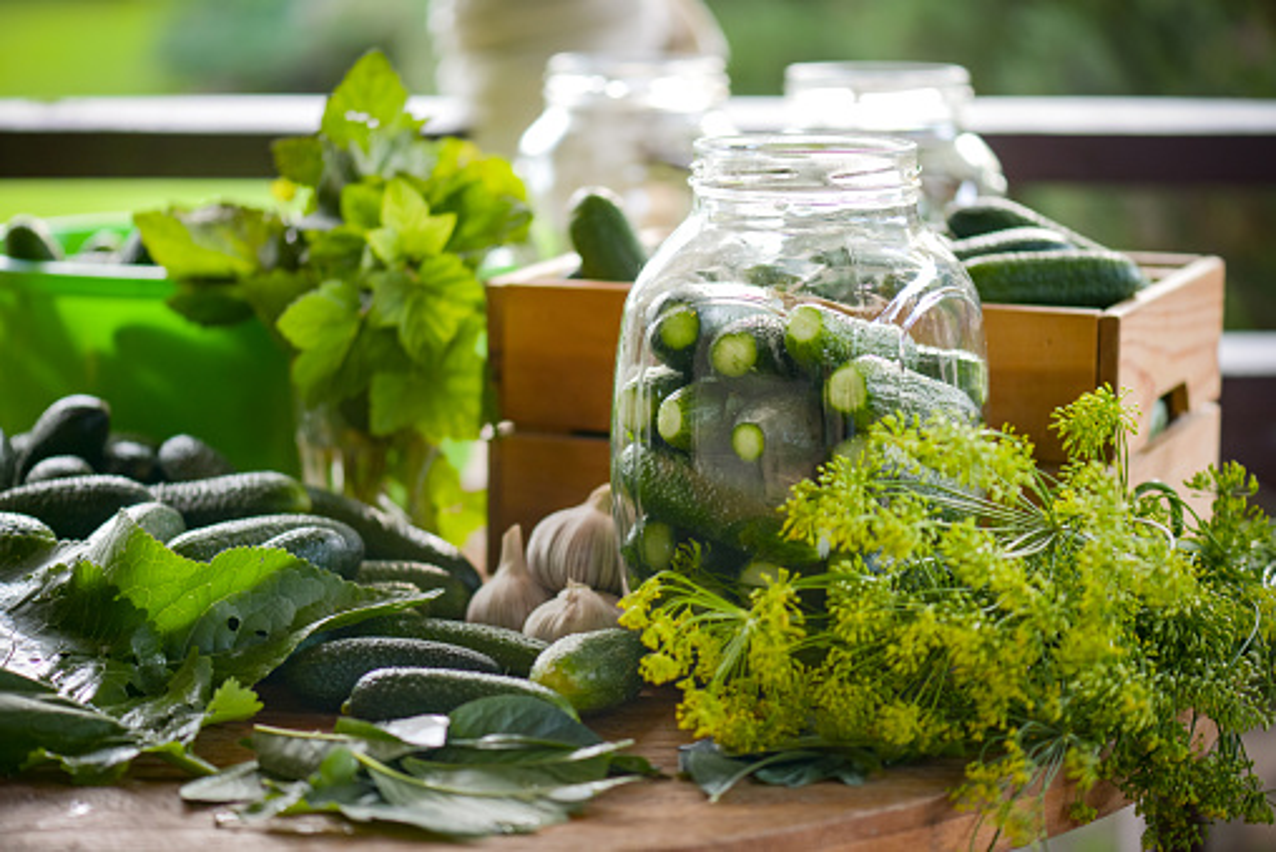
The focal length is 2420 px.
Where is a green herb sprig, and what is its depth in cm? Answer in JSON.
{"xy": [365, 282], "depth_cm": 134.9}
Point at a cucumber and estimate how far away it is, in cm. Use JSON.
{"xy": [435, 692], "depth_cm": 106.3}
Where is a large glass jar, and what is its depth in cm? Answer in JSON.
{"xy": [782, 340], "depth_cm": 107.3}
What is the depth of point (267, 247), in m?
1.418
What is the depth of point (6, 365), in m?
1.508
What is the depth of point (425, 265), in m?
1.339
